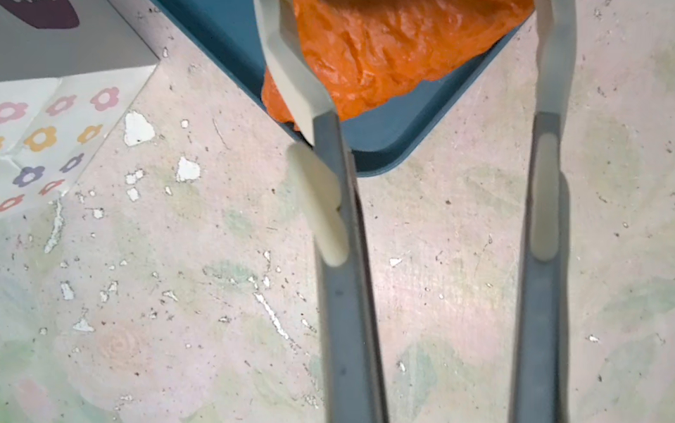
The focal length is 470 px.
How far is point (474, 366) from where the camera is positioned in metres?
0.27

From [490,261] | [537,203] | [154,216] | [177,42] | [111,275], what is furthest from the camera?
[111,275]

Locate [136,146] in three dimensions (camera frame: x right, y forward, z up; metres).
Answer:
(-0.111, 0.306, 0.035)

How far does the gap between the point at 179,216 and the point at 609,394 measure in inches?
10.42

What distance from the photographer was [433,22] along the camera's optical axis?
14.6 centimetres

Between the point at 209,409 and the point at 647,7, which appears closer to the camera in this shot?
the point at 647,7

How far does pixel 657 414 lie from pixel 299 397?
213 mm

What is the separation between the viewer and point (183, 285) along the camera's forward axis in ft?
1.06

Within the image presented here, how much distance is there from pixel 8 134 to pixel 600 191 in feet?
0.89

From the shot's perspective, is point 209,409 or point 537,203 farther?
point 209,409

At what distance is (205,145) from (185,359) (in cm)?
13.8

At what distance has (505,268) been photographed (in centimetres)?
24.1

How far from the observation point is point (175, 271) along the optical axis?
323 mm

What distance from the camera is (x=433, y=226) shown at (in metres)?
0.25

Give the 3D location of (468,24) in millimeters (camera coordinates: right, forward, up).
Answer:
(42, 145, 55)

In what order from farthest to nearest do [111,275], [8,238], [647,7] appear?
[8,238], [111,275], [647,7]

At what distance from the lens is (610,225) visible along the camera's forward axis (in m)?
0.21

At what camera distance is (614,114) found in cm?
19.9

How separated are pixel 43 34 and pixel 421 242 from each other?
196mm

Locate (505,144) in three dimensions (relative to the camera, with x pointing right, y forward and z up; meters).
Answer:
(0.083, 0.223, 0.030)

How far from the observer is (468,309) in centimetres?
25.6

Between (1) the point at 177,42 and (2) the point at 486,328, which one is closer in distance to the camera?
(2) the point at 486,328

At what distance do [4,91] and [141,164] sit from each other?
0.293ft
